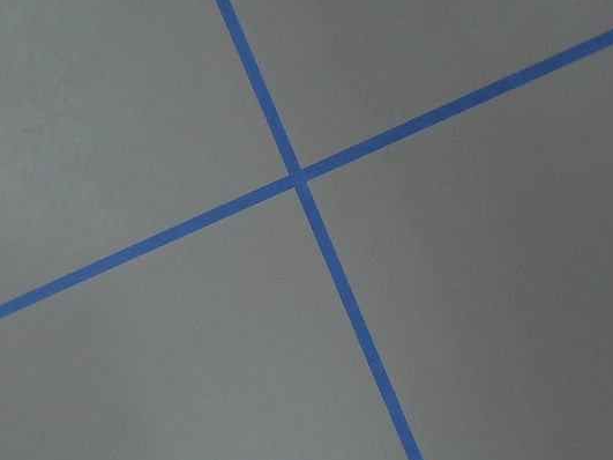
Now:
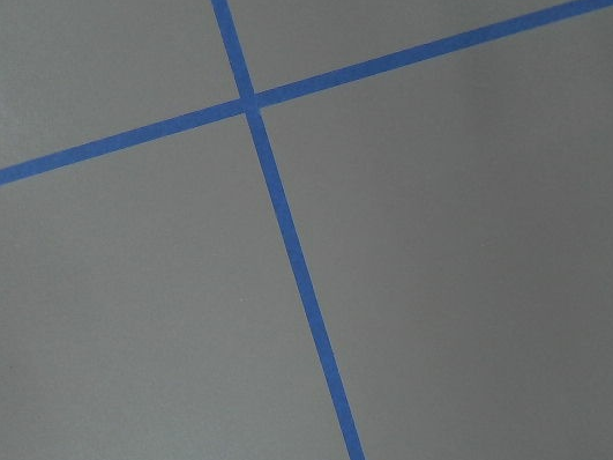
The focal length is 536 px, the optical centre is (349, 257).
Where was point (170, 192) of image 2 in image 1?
[238, 263]
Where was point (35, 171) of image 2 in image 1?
[128, 258]
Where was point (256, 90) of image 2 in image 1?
[302, 166]
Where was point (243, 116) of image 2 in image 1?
[293, 190]
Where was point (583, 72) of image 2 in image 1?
[602, 106]
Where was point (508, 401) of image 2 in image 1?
[568, 426]
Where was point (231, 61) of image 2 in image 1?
[278, 144]
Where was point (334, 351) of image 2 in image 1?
[396, 391]
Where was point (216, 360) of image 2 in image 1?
[292, 406]
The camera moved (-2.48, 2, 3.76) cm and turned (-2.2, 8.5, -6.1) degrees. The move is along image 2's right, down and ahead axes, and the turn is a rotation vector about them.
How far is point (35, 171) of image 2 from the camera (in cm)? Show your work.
Match in image 1: (128, 258)
Lens distortion: small
With the camera's turn undone = (128, 258) rotated by (2.2, -8.5, 6.1) degrees = (30, 207)
Parallax in y = 207 - 171 = 36 px
Pixels from centre = 207 - 257 = -50 px
Depth = (focal length × move down - pixels from centre × move ahead) / parallax = (536 × 2 - (-50) × 3.76) / 36 = (1072 - (-188)) / 36 = 1260 / 36 = 35.0 cm
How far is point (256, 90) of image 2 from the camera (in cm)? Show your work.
Match in image 1: (302, 166)
Lens distortion: small
With the camera's turn undone = (302, 166) rotated by (2.2, -8.5, 6.1) degrees = (231, 133)
Parallax in y = 133 - 90 = 43 px
Pixels from centre = 133 - 257 = -124 px
Depth = (focal length × move down - pixels from centre × move ahead) / parallax = (536 × 2 - (-124) × 3.76) / 43 = (1072 - (-466.24)) / 43 = 1538.24 / 43 = 35.8 cm
